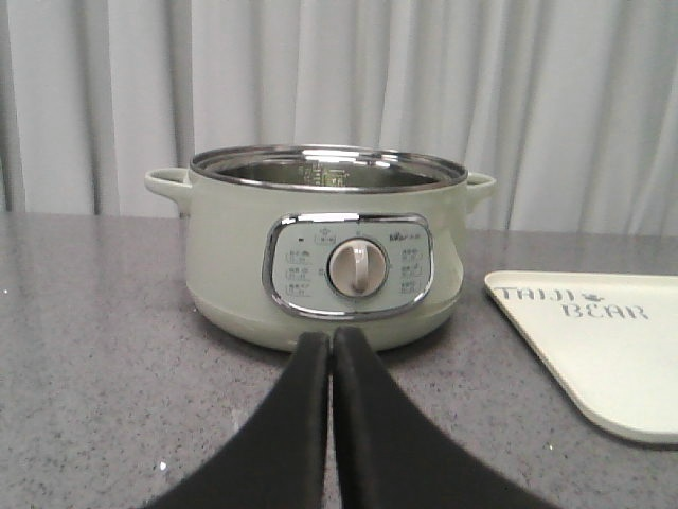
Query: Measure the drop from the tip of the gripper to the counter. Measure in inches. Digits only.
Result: 5.7
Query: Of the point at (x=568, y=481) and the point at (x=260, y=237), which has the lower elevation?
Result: point at (x=568, y=481)
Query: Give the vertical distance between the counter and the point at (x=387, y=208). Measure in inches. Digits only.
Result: 4.9
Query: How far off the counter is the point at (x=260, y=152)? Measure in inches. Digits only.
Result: 5.3
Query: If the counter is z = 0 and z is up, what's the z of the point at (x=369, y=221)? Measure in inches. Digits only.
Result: 4.6
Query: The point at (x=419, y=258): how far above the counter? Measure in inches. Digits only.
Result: 3.5
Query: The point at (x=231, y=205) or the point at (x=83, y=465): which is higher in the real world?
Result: point at (x=231, y=205)
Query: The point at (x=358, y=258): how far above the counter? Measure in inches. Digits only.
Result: 3.8
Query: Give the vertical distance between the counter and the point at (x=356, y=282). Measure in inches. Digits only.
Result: 3.1
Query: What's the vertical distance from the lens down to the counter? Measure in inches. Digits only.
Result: 8.2
